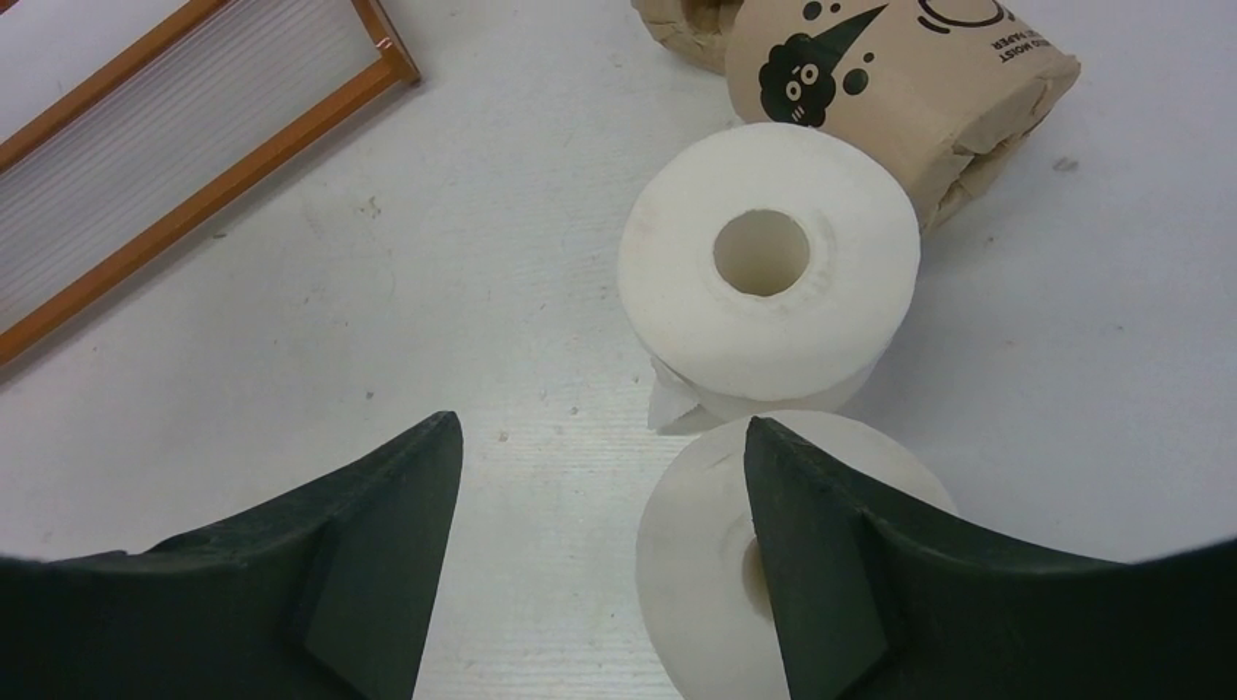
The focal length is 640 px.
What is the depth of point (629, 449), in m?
0.334
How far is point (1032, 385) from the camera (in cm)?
29.2
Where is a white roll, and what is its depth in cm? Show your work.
Position in the image: (770, 236)
Edges: (630, 219), (898, 326)
Size in pixels = √((898 - 630)² + (326 - 219)²) = 289 px
Real size ≈ 10.8 cm
Depth = focal length · real size / size in pixels = 640 · 10.8 / 289 = 23.9 cm
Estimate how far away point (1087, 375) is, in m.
0.287
